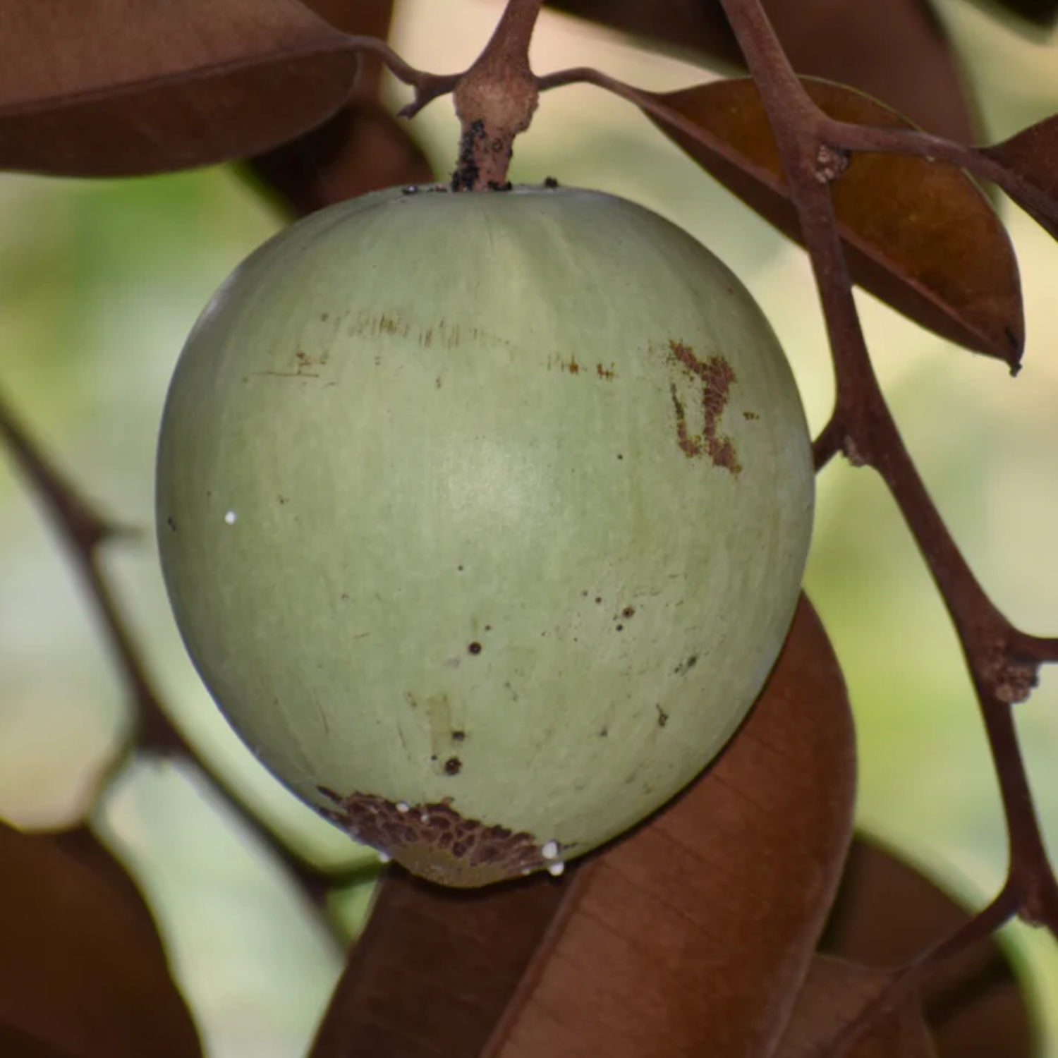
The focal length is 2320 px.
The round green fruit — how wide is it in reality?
Something like 70 millimetres.
